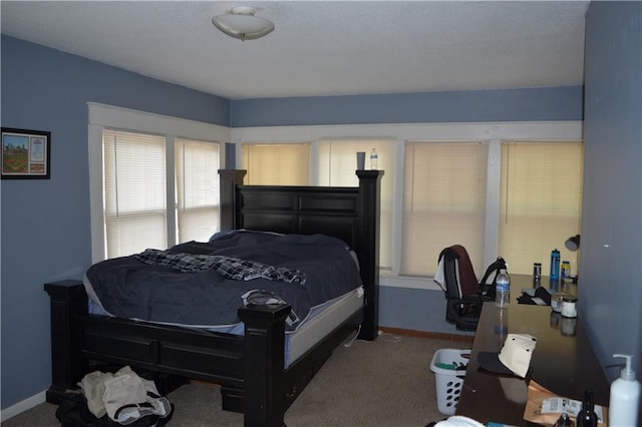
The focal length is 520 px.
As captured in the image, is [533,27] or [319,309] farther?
[319,309]

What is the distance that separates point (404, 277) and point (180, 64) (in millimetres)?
2814

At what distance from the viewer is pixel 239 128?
559 cm

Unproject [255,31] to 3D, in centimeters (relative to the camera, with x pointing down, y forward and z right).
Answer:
(-90, 258, -33)

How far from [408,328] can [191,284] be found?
2.66m

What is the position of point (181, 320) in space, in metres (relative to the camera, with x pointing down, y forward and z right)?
(0.65, 3.15, -0.85)

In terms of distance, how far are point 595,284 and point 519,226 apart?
267cm

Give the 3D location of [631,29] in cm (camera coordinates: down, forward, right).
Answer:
(-58, 163, 97)

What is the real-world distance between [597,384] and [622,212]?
61 cm

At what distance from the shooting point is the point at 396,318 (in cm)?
515

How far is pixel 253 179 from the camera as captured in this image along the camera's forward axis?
5637mm

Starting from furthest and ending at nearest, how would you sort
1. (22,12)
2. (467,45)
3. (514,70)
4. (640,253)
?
(514,70)
(467,45)
(22,12)
(640,253)

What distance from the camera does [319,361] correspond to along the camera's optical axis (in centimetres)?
359

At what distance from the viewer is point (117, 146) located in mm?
4012

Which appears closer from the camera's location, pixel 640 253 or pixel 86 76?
pixel 640 253

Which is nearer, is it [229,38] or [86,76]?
[229,38]

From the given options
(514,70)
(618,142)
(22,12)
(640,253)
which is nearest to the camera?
(640,253)

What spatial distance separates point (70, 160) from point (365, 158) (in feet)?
8.67

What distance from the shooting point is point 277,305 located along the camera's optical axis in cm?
295

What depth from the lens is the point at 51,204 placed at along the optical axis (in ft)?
11.3

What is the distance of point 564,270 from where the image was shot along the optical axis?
3.98 m

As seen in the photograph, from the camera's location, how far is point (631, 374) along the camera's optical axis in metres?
1.31

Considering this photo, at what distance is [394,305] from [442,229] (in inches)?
35.0
